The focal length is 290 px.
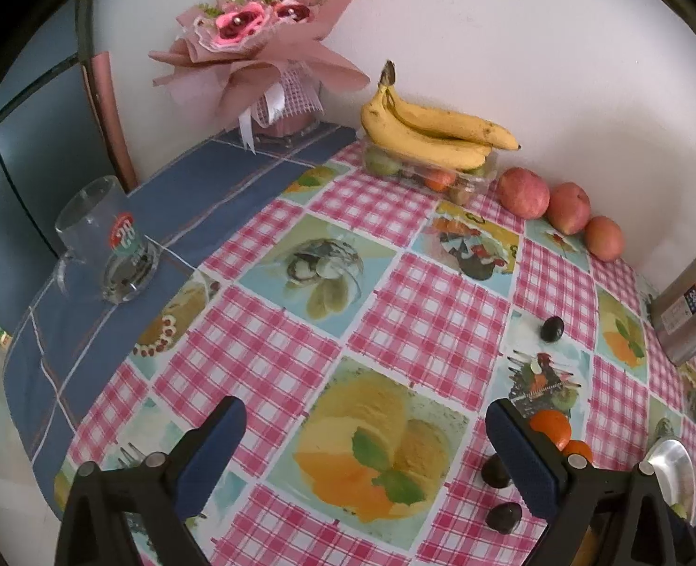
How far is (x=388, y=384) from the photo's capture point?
209 millimetres

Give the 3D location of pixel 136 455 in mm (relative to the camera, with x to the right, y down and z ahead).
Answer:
(-176, 132, 155)

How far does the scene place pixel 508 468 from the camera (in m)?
0.07

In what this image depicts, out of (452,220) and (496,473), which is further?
(452,220)

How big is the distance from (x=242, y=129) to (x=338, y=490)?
43.2cm

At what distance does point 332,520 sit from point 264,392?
0.352ft

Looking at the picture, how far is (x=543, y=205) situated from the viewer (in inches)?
12.76

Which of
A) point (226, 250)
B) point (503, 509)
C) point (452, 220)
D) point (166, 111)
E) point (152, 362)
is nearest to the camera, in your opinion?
point (503, 509)

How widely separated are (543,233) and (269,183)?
0.39 m

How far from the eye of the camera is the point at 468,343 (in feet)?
0.77

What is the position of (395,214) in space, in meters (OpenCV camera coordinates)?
(0.054, -0.079, 0.324)

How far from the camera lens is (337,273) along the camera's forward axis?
10.75 inches

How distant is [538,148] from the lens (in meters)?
0.34

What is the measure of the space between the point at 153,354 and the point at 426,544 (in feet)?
0.89

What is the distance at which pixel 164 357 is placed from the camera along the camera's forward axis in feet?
0.69

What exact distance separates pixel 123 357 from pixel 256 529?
19.6 cm

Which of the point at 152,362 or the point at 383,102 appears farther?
the point at 383,102

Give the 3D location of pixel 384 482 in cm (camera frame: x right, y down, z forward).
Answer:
(2.4, 13.8, 16.4)

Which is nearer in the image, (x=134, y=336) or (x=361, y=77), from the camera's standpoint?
(x=134, y=336)

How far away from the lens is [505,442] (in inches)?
3.11

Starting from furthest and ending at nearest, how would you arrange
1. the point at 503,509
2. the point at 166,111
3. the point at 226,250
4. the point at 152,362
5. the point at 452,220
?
the point at 166,111 → the point at 452,220 → the point at 226,250 → the point at 152,362 → the point at 503,509

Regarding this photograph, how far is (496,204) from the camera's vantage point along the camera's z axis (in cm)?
37.1

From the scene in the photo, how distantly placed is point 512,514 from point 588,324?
0.772 feet
